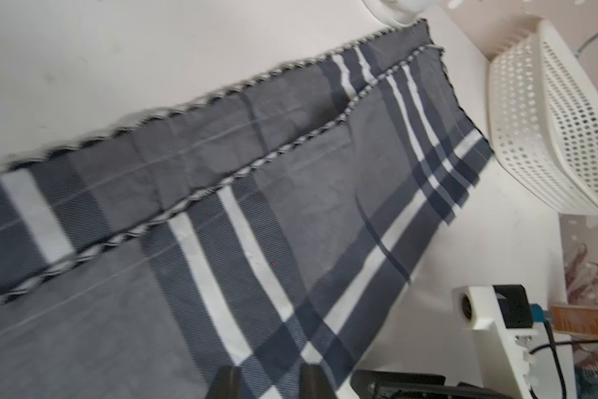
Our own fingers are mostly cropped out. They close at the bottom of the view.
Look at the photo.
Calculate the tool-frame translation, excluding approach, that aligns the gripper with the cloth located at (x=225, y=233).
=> left: 35 mm / down: 55 mm
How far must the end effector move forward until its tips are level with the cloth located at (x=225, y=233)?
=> about 145 mm
